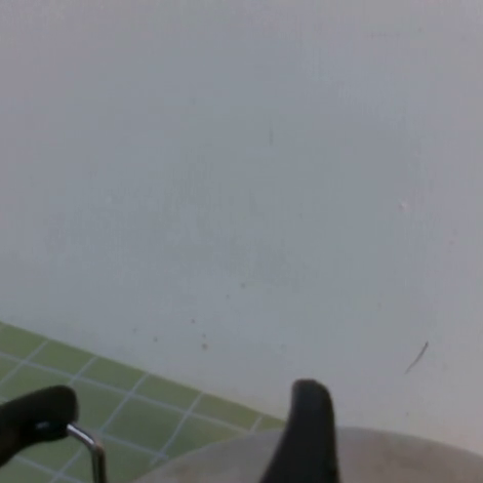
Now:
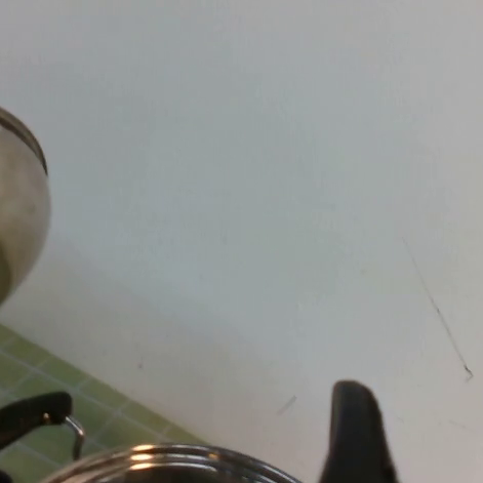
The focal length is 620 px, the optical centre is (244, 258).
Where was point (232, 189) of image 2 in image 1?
[270, 53]
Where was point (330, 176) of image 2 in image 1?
out of view
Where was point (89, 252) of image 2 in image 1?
[106, 209]
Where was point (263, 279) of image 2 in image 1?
[344, 179]
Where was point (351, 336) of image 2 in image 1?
out of view
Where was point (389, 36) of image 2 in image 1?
out of view
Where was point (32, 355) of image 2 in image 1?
[70, 360]
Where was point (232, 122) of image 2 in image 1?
out of view
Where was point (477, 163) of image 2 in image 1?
out of view
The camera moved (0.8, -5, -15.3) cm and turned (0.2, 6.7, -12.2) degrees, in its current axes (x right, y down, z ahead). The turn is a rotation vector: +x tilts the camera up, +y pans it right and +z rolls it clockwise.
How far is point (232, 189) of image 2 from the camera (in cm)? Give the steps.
In image 1: (270, 53)
Lens distortion: small
With the camera's turn undone = (270, 53) rotated by (-0.2, -6.7, 12.2) degrees = (240, 58)
Parallax in y = 58 - 189 = -131 px
Pixels from centre = 58 - 258 = -200 px
Depth = (focal length * move down - pixels from centre * move ahead) / parallax = (620 * (-5) - (-200) * (-15.3)) / (-131) = (-3100 - 3060) / (-131) = -6160 / (-131) = 47.0 cm
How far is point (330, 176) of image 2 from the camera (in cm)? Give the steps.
In image 1: out of view, so can't triangulate
Estimated depth ~ 43.8 cm
